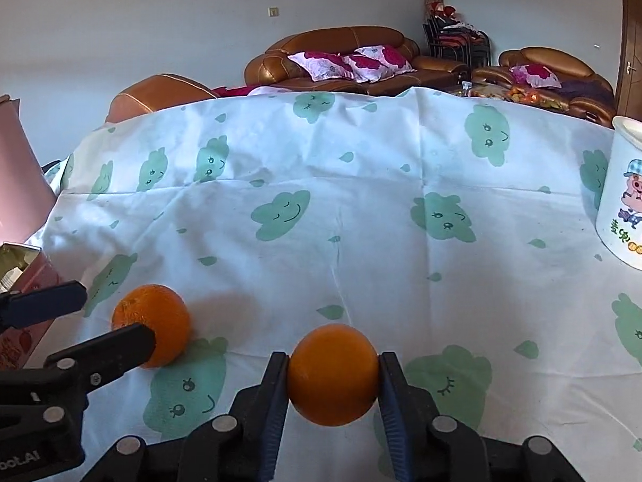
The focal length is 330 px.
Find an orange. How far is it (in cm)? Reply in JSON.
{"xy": [333, 368], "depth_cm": 10.3}
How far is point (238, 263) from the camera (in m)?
0.212
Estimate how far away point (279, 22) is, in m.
2.175
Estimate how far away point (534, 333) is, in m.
0.147
